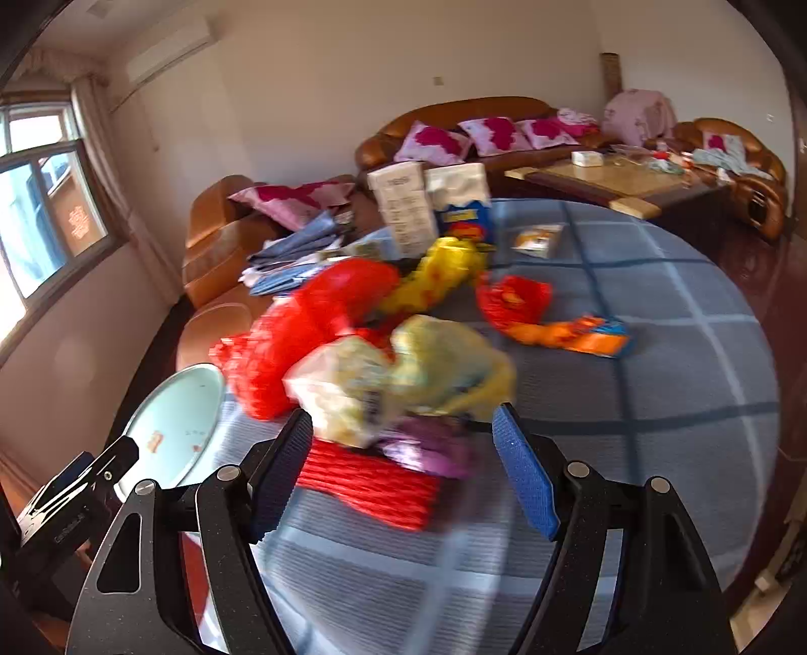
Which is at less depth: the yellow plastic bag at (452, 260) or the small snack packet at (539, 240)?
the yellow plastic bag
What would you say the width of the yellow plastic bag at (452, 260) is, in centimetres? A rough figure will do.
4 cm
